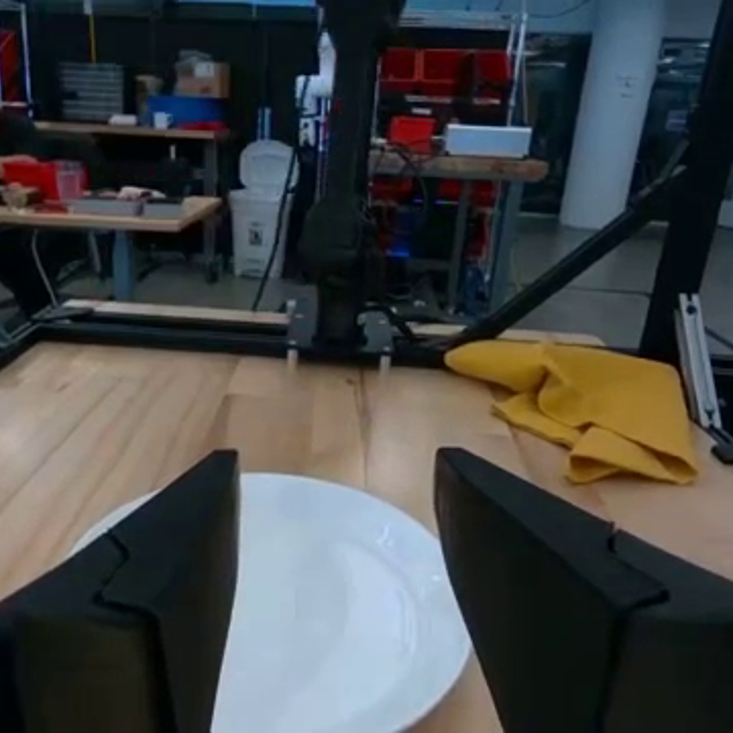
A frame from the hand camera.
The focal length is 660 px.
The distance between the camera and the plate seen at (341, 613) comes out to 15.0 inches.
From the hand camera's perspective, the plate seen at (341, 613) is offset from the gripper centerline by 8.1 inches down.
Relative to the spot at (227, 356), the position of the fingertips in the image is lower.
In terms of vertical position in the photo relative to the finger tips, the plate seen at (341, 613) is further down.
